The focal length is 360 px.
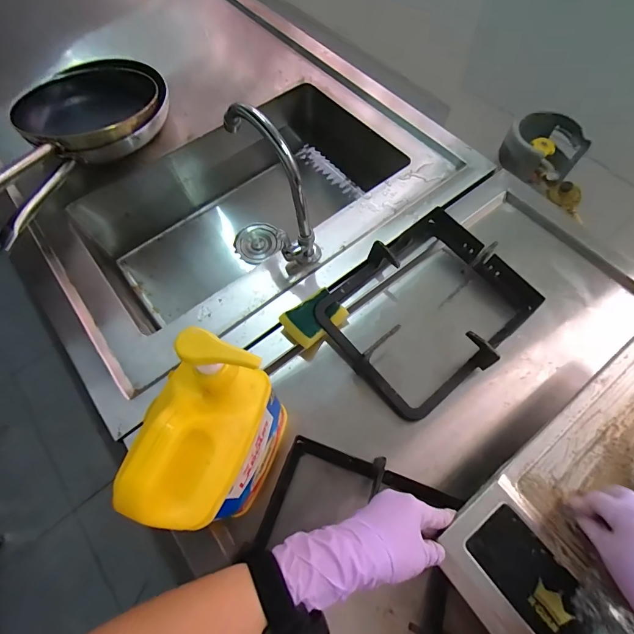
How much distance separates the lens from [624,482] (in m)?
0.392

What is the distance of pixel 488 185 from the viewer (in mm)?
675

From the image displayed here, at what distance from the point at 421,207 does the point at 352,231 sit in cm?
13.2

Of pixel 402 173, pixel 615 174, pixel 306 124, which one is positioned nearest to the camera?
pixel 402 173

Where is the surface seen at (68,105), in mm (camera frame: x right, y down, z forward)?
(-512, -435, 744)

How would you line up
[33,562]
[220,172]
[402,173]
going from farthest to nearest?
[33,562] > [220,172] > [402,173]

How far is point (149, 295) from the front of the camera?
0.804 metres

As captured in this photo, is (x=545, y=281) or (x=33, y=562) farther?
(x=33, y=562)

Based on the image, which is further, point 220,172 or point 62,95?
point 220,172

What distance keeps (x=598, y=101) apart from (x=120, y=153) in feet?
5.816

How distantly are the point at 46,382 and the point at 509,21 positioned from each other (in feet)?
6.868

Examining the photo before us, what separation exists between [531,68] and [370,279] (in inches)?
57.54

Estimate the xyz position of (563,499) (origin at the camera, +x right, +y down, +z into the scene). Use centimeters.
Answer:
(26.3, 19.5, 38.7)

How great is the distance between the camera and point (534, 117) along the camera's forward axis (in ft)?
3.263

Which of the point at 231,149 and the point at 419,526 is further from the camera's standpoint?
the point at 231,149

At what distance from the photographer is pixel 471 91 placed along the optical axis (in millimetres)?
1492

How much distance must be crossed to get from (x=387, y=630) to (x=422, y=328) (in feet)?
1.355

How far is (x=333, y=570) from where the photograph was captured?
0.922 feet

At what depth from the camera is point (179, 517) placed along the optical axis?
274 millimetres

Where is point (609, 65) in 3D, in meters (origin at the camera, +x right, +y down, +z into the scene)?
(1.111, -0.953, 1.373)

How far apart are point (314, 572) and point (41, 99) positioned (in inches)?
35.67

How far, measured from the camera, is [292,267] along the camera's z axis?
65.0 centimetres

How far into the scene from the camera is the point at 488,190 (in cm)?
67.0
